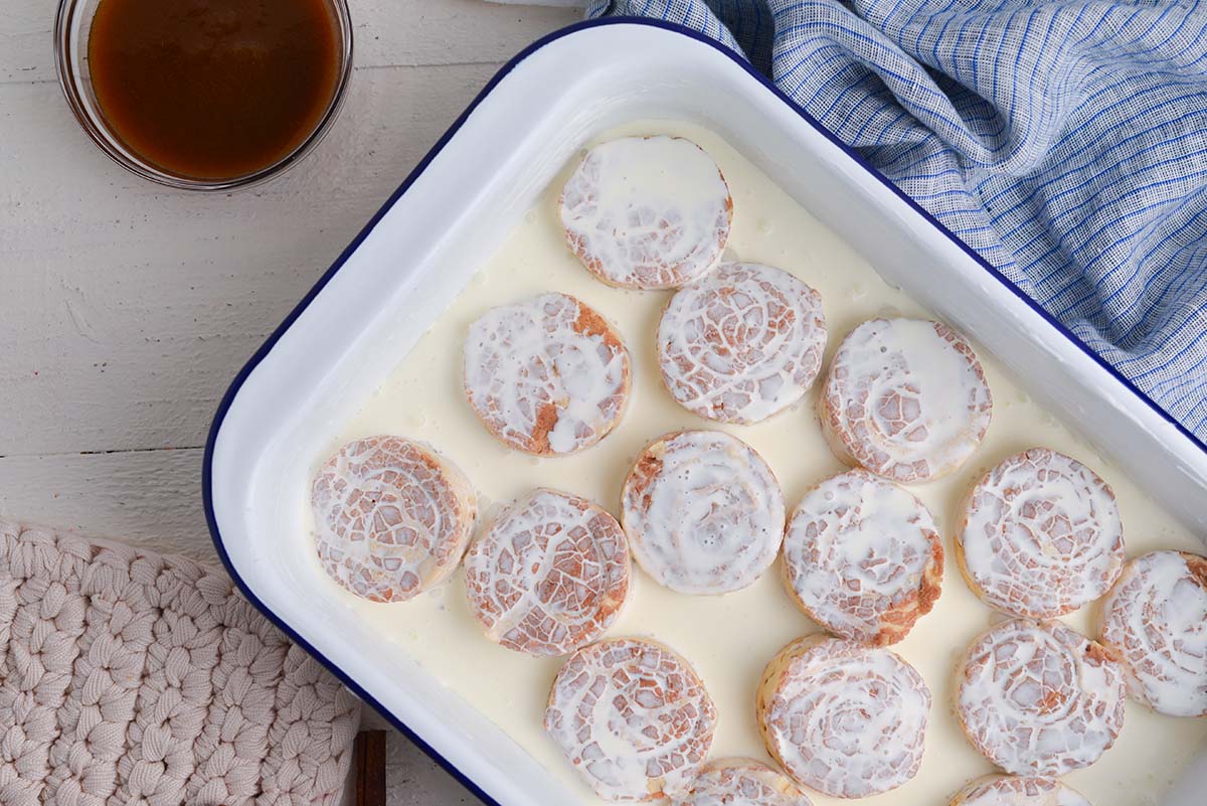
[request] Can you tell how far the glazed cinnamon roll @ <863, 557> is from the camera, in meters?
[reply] It's 0.571 m away.
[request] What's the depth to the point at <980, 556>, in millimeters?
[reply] It's roughly 576 mm from the lens.
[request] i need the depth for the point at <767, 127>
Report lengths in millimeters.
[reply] Depth: 554 mm.
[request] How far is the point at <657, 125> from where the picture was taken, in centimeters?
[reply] I'd say 57.6 cm.
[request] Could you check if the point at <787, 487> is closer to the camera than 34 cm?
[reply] Nope
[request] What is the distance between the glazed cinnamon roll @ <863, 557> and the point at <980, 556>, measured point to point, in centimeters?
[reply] Looks like 4.3 cm.
